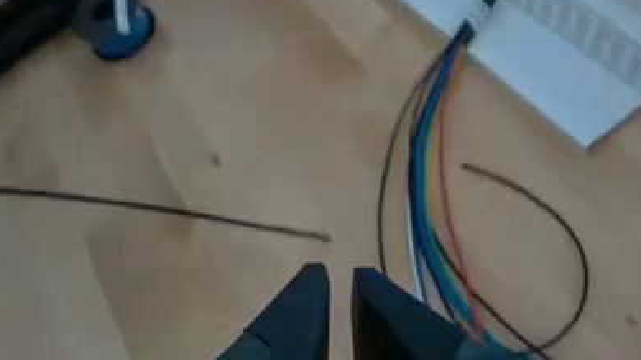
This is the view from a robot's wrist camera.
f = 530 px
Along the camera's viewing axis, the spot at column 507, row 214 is 0.343 m out.
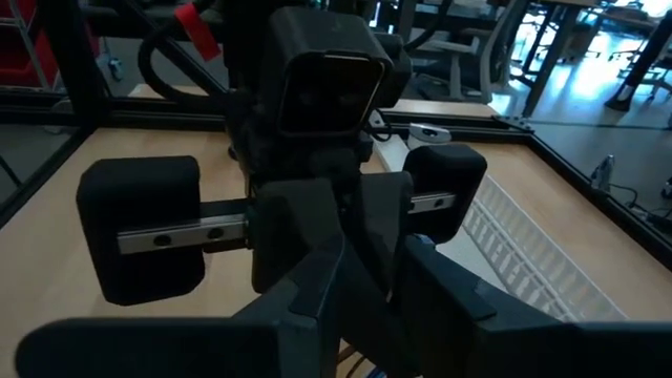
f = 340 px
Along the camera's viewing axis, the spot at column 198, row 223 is 0.144 m out.
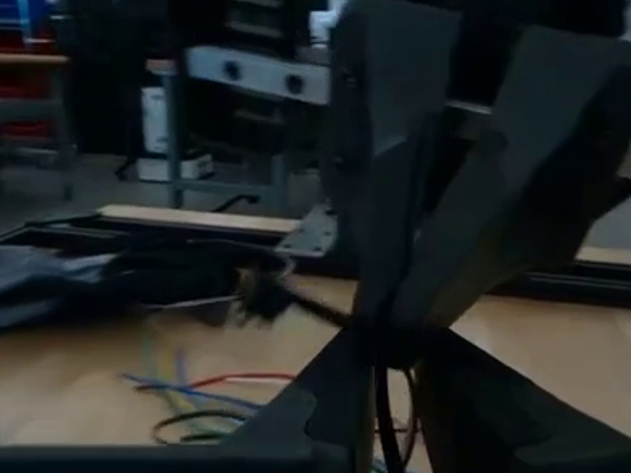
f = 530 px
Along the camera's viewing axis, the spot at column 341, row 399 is 0.068 m out.
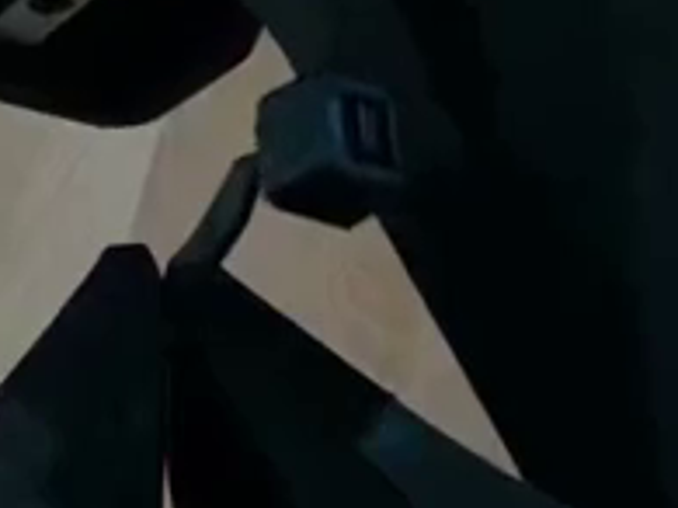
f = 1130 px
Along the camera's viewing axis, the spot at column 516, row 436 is 0.086 m out.
